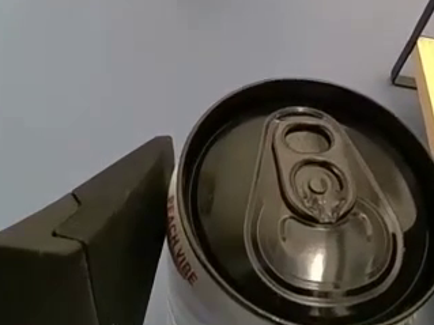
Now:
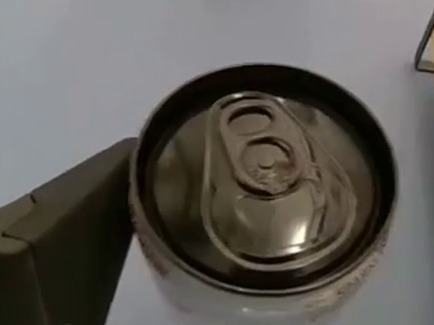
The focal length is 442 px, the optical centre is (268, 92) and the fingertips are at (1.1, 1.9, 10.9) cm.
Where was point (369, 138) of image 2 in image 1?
[421, 174]
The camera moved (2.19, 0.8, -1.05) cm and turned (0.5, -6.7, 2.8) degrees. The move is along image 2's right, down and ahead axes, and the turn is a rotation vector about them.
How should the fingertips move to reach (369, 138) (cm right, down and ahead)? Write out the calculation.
Same point in image 1: (421, 174)
Lens distortion: small
Without the rotation = (421, 174) rotated by (-0.5, 6.7, -2.8) degrees = (486, 173)
Shift in x = 486 − 369 = 117 px
Pixels from centre = 486 − 268 = 218 px
Depth = (focal length × move right − pixels from centre × move ahead) ÷ shift = (442 × 2.19 − 218 × (-1.05)) ÷ 117 = (967.98 − (-228.9)) ÷ 117 = 1196.88 ÷ 117 = 10.2 cm
Right of the camera = (x − centre x) × depth ÷ focal length = (369 − 268) × 10.2 ÷ 442 = 2.3 cm
Down from the camera = (y − centre y) × depth ÷ focal length = (138 − 92) × 10.2 ÷ 442 = 1.1 cm
From the fingertips = (right, down, depth) − fingertips = (2.3, 1.1, 10.2) − (1.1, 1.9, 10.9) = (1.2, -0.8, -0.7) cm
Between the fingers? yes
